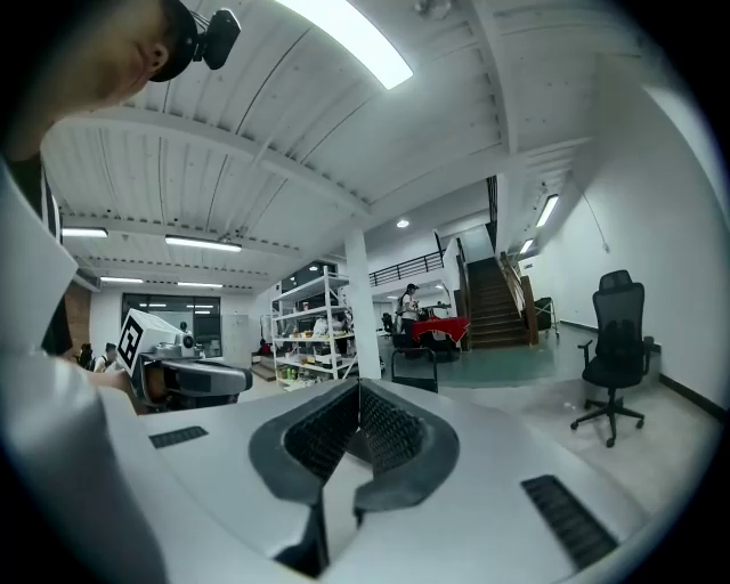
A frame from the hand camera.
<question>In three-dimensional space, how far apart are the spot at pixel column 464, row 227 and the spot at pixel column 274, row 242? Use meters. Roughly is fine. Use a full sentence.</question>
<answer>The spot at pixel column 464, row 227 and the spot at pixel column 274, row 242 sit about 8.70 m from each other.</answer>
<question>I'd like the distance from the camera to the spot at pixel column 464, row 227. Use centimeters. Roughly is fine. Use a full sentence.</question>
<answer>The z-distance from the camera to the spot at pixel column 464, row 227 is 769 cm.</answer>
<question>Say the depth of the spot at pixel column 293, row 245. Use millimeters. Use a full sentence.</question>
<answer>Measured from the camera, the spot at pixel column 293, row 245 is 3390 mm away.</answer>
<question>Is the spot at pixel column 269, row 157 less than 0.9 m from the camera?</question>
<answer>no</answer>
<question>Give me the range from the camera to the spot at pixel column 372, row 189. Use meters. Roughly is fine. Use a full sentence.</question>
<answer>The camera is separated from the spot at pixel column 372, row 189 by 2.11 m.</answer>
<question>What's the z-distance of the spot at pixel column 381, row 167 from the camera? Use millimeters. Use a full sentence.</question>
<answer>The spot at pixel column 381, row 167 sits 1733 mm from the camera.</answer>
